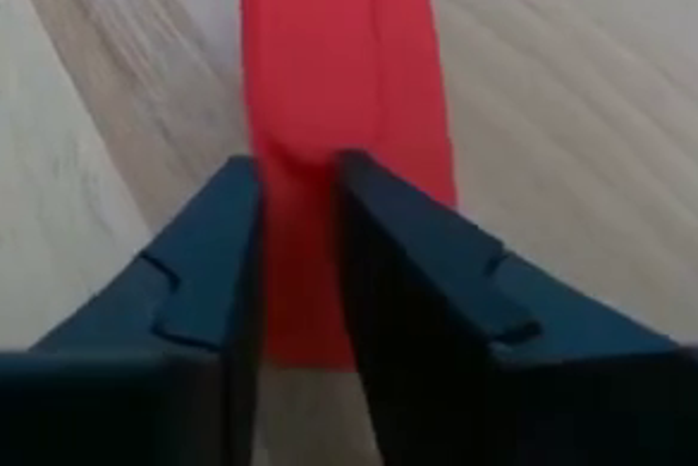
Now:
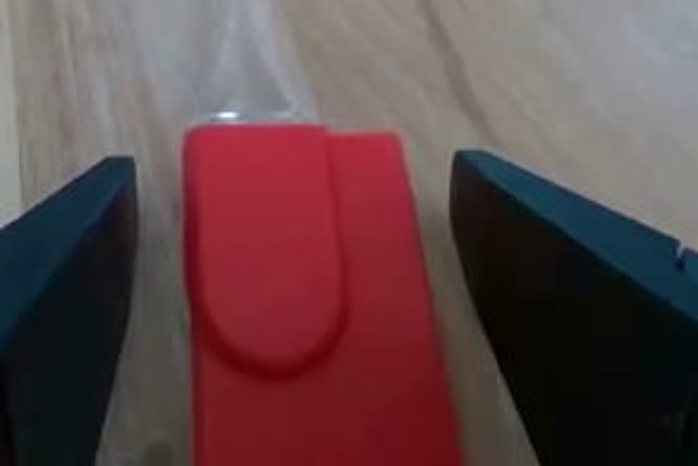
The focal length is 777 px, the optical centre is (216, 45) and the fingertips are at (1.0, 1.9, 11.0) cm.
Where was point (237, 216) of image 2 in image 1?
[293, 37]
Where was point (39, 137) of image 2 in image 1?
[59, 14]
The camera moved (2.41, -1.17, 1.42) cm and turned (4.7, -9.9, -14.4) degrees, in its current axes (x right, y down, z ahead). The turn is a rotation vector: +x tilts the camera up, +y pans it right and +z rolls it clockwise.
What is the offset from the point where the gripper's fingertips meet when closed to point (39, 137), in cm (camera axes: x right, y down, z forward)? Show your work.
In image 1: (59, 14)
Lens distortion: small
With the camera's turn undone = (59, 14) rotated by (-4.7, 9.9, 14.4) degrees = (199, 57)
Disparity in x = 199 − 39 = 160 px
Pixels from centre = 199 − 216 = -17 px
Depth = (focal length × move right − pixels from centre × move ahead) / disparity = (777 × 2.41 − (-17) × 1.42) / 160 = (1872.57 − (-24.14)) / 160 = 1896.71 / 160 = 11.9 cm
Right of the camera = (x − centre x) × depth / focal length = (39 − 216) × 11.9 / 777 = -2.7 cm
Down from the camera = (y − centre y) × depth / focal length = (137 − 45) × 11.9 / 777 = 1.4 cm
From the fingertips = (right, down, depth) − fingertips = (-2.7, 1.4, 11.9) − (1.0, 1.9, 11.0) = (-3.7, -0.5, 0.9) cm
Is that point where the fingertips would close? maybe
